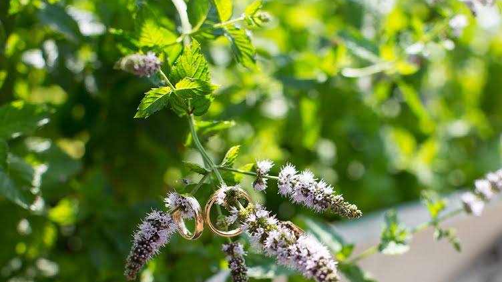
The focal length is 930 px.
straight-line distance the mint flower spike at x=293, y=250 to the gold wedding ring at x=209, y=215	47 millimeters.
the gold wedding ring at x=209, y=215 camera depth	379 millimeters.
closer: the spot at x=32, y=154 or the mint flower spike at x=293, y=250	The mint flower spike at x=293, y=250.
